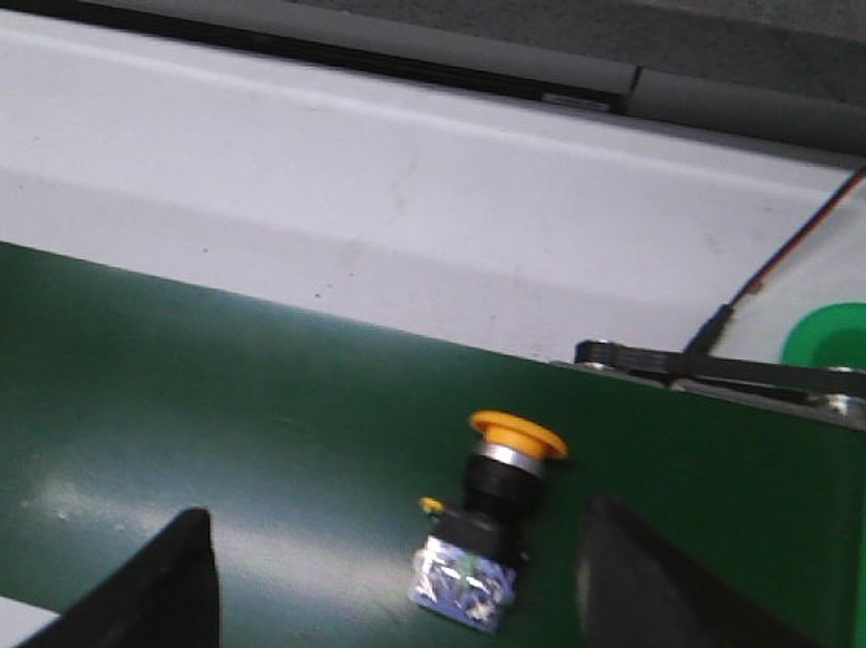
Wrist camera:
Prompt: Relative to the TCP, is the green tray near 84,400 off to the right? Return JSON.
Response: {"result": false}

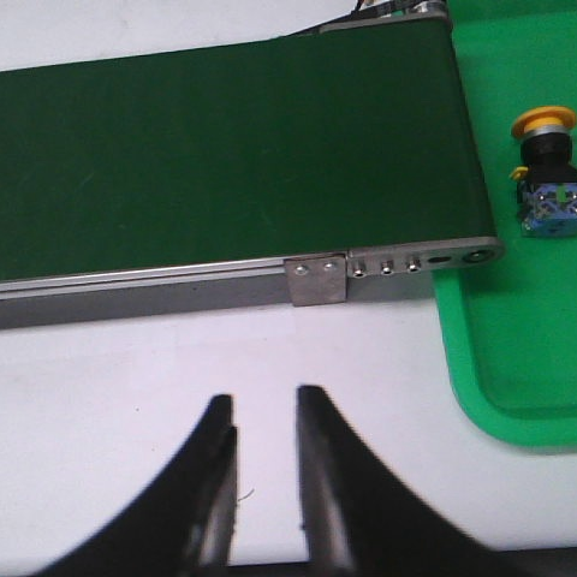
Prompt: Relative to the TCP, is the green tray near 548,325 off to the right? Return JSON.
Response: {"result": true}

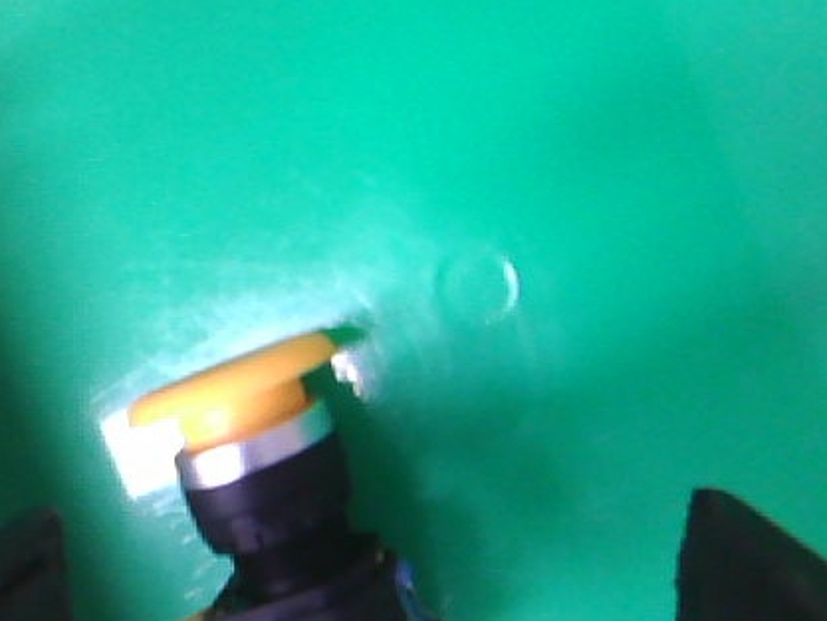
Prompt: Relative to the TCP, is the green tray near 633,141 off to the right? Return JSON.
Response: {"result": true}

